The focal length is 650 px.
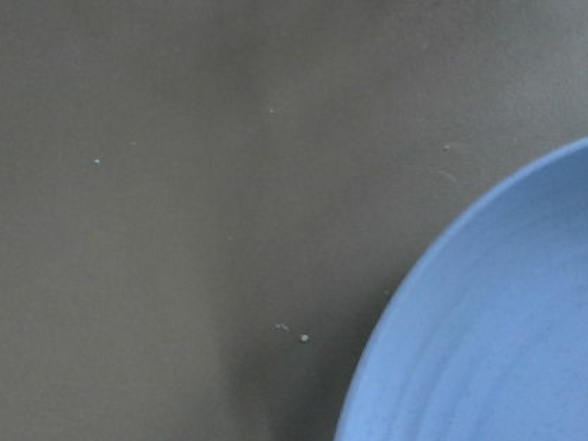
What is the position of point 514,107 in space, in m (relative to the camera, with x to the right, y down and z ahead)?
(0.070, -0.036, 0.207)

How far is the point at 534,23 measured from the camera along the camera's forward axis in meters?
0.213

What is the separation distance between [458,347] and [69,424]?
108 millimetres

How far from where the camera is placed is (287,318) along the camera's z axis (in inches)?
7.26

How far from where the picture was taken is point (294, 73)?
19.7 centimetres

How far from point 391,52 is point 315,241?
64mm

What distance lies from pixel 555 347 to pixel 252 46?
0.416 ft

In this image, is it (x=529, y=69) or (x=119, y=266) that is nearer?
(x=119, y=266)

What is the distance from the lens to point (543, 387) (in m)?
0.191

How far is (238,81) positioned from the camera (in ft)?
0.634

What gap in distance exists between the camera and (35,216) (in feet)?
0.581

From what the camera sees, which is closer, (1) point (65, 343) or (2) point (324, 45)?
(1) point (65, 343)

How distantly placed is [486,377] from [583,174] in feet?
0.209

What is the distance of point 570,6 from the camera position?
217mm

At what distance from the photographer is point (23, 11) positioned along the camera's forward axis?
7.30 inches

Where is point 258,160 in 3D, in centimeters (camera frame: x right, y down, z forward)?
(-1.0, -1.8, 19.0)

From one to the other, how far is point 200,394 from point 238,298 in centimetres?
2.8

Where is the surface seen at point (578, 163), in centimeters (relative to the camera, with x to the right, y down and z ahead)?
(7.9, -1.6, 18.3)

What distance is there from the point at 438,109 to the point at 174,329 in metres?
0.104

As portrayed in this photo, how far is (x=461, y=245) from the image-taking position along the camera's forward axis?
176mm
